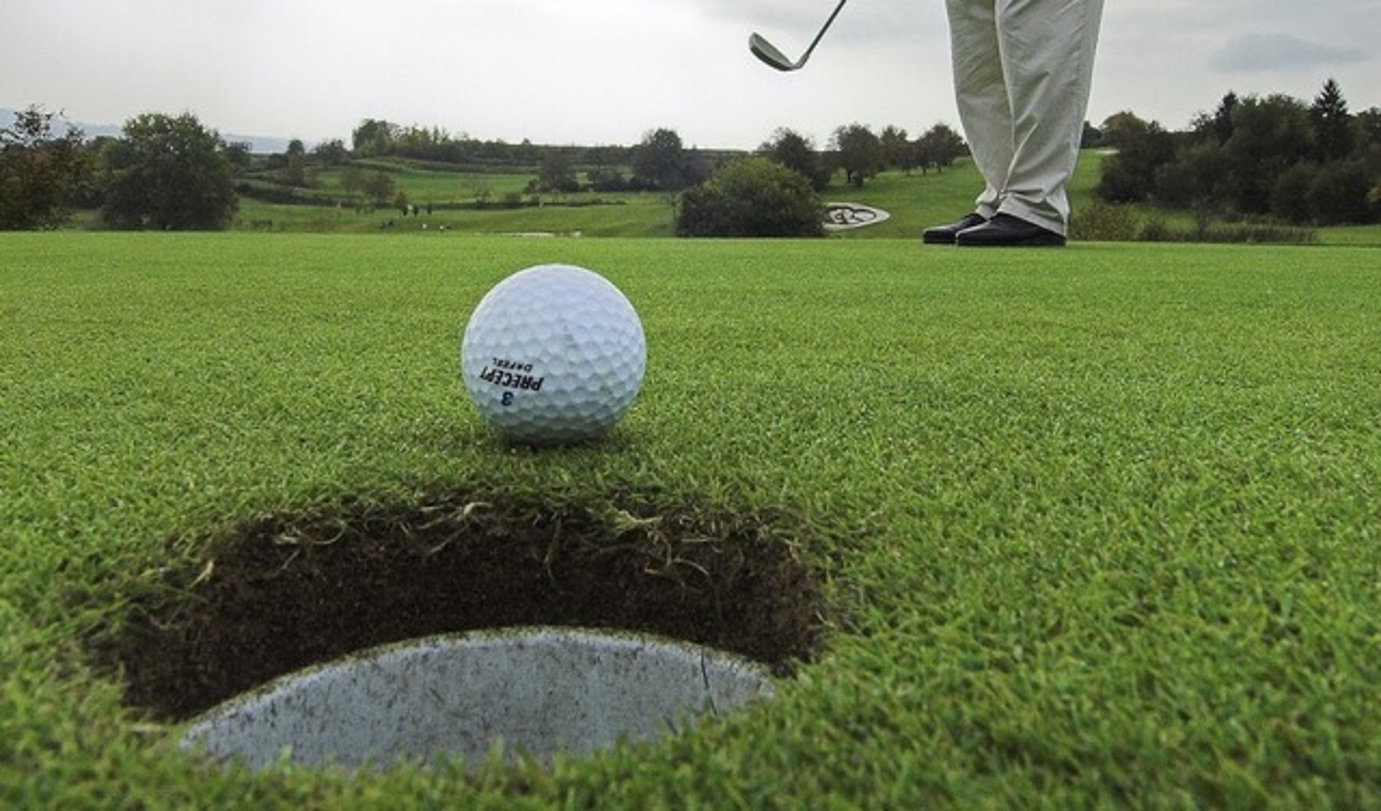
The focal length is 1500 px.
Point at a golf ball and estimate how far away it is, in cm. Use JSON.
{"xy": [553, 354], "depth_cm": 29.0}
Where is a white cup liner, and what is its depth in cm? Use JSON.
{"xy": [480, 697], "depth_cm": 25.3}
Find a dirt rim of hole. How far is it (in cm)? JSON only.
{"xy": [454, 589], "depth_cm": 26.3}
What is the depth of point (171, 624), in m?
0.229
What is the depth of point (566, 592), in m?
0.263
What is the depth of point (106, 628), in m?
0.219
